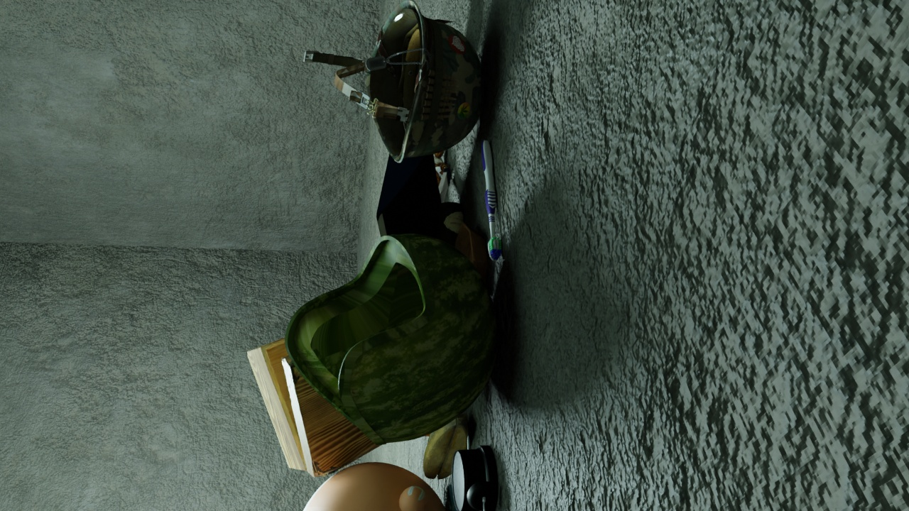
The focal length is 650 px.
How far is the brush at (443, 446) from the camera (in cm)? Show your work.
Edges: (465, 415), (425, 477)
Physical size across the view ≈ 11.5 cm
Apparent size = √((465 - 425)² + (477 - 415)²) = 74 px
Depth = focal length · physical size / apparent size = 650 · 11.5 / 74 = 101.0 cm
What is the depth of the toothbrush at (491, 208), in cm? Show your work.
Edges: (486, 140), (496, 261)
Physical size across the view ≈ 16.3 cm
Apparent size = √((496 - 486)² + (261 - 140)²) = 121 px
Depth = focal length · physical size / apparent size = 650 · 16.3 / 121 = 87.6 cm
